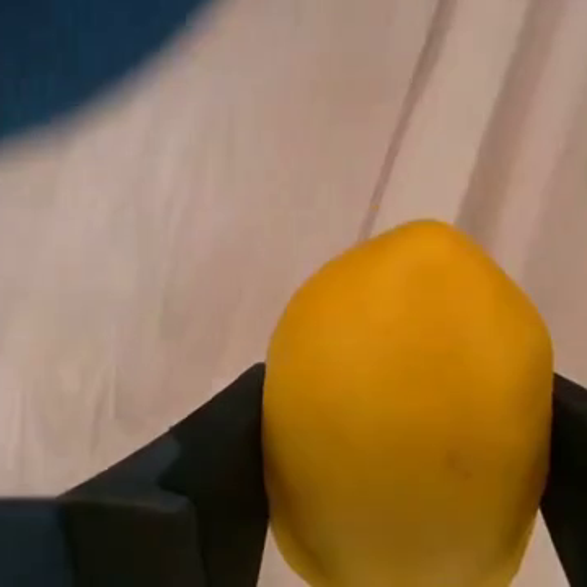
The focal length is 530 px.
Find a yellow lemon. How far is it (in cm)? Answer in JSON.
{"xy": [410, 385], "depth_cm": 7.8}
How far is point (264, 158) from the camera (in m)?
0.253
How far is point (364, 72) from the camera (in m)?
0.262
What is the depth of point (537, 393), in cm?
8.3
